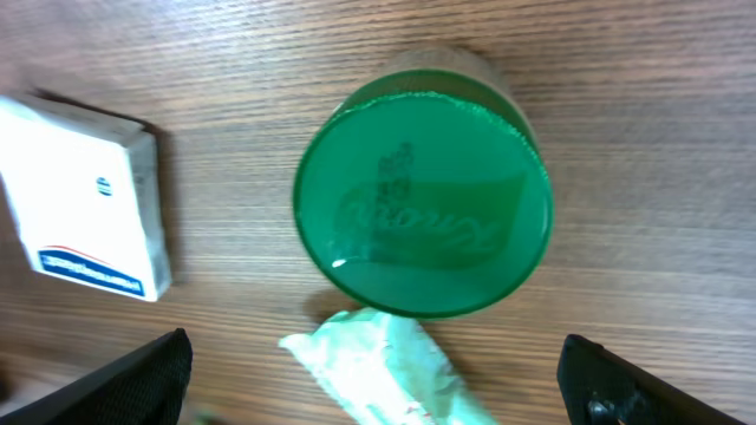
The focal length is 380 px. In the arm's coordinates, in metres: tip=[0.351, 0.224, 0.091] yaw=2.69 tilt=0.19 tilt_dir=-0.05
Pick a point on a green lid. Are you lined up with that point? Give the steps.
Green lid: pixel (423, 204)
Where the gripper would land: (385, 303)
Gap right in the picture ≈ 0.008 m
Gap up in the picture ≈ 0.033 m
Picture right, in the arm's axes = (cos(yaw), sin(yaw)) = (cos(2.69), sin(2.69)) = (-0.900, 0.436)
Picture up, in the arm's axes = (-sin(yaw), cos(yaw)) = (-0.436, -0.900)
Move = gap right × picture right + gap up × picture up = 0.008 × (-0.900, 0.436) + 0.033 × (-0.436, -0.900) = (-0.022, -0.026) m
Goal = tip + move = (0.351, 0.224) + (-0.022, -0.026) = (0.329, 0.198) m
Distance to move = √((-0.022)² + (-0.026)²) = 0.034 m
Lined up (within 0.02 m)? 0.034 ≥ 0.02, so no
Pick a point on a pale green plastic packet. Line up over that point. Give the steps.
Pale green plastic packet: pixel (379, 365)
Where the gripper would land: (385, 303)
Gap right in the picture ≈ -0.009 m
Gap up in the picture ≈ -0.088 m
Picture right, in the arm's axes = (cos(yaw), sin(yaw)) = (cos(2.69), sin(2.69)) = (-0.900, 0.436)
Picture up, in the arm's axes = (-sin(yaw), cos(yaw)) = (-0.436, -0.900)
Move = gap right × picture right + gap up × picture up = -0.009 × (-0.900, 0.436) + (-0.088) × (-0.436, -0.900) = (0.046, 0.075) m
Goal = tip + move = (0.351, 0.224) + (0.046, 0.075) = (0.397, 0.299) m
Distance to move = √(0.046² + 0.075²) = 0.088 m
Lined up before moving (within 0.02 m)? 0.088 ≥ 0.02, so no
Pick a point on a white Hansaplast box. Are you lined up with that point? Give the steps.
White Hansaplast box: pixel (77, 152)
Where the gripper would land: (385, 303)
Gap right in the picture ≈ -0.161 m
Gap up in the picture ≈ 0.012 m
Picture right, in the arm's axes = (cos(yaw), sin(yaw)) = (cos(2.69), sin(2.69)) = (-0.900, 0.436)
Picture up, in the arm's axes = (-sin(yaw), cos(yaw)) = (-0.436, -0.900)
Move = gap right × picture right + gap up × picture up = -0.161 × (-0.900, 0.436) + 0.012 × (-0.436, -0.900) = (0.140, -0.081) m
Goal = tip + move = (0.351, 0.224) + (0.140, -0.081) = (0.491, 0.143) m
Distance to move = √(0.140² + (-0.081)²) = 0.162 m
Lined up (within 0.02 m)? 0.162 ≥ 0.02, so no
